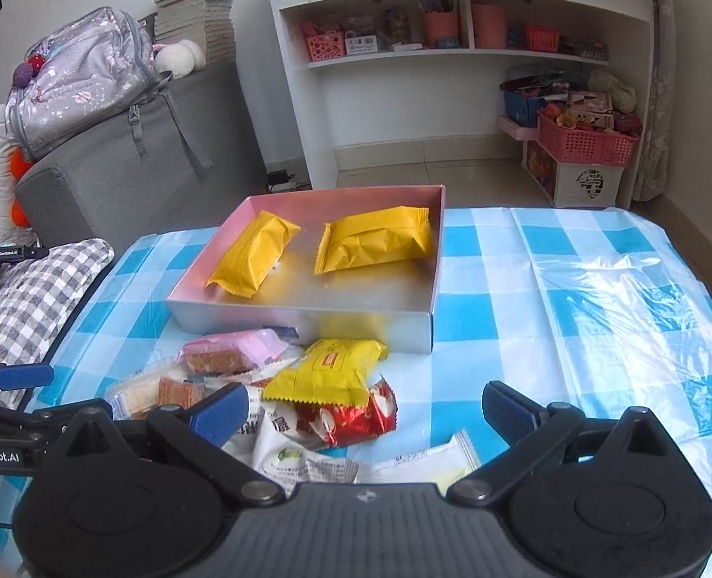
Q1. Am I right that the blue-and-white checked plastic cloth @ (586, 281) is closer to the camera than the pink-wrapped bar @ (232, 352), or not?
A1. no

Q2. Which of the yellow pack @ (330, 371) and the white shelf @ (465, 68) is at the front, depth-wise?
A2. yellow pack

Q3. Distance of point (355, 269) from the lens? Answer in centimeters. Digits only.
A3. 36.1

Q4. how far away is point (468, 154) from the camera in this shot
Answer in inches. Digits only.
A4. 48.4

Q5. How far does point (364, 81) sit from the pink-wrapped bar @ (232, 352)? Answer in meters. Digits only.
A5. 1.116

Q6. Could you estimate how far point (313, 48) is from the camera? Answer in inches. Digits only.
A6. 34.1

